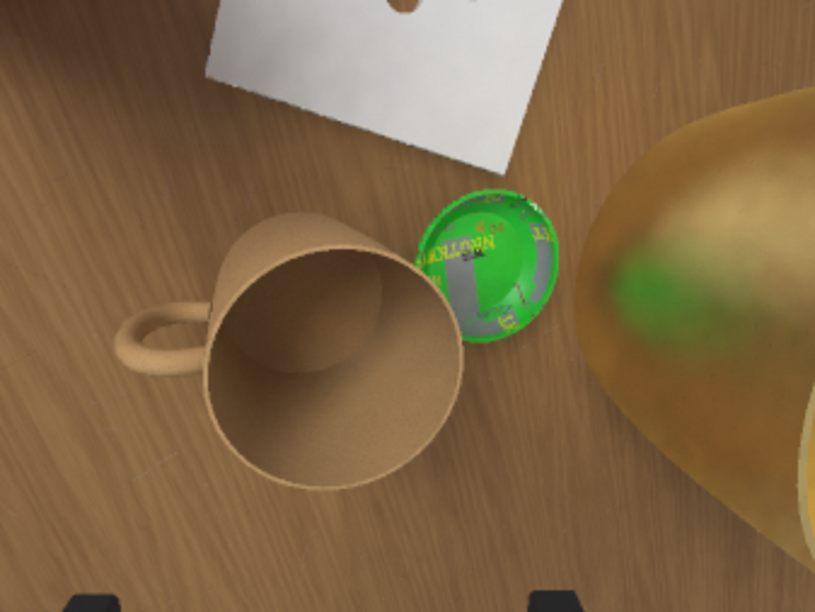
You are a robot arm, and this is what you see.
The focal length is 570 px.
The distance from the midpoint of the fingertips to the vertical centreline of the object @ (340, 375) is 2.3 cm.
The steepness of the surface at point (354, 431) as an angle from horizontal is 89 degrees.
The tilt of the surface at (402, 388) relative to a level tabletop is 89 degrees.
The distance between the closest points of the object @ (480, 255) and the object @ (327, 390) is 1.2 cm.
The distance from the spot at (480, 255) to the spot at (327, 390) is 11.3 cm.
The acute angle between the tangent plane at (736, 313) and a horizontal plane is 89 degrees.
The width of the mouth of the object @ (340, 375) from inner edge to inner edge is 9.1 cm.
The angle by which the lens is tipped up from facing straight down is 23 degrees.
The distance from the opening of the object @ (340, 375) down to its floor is 11.0 cm.
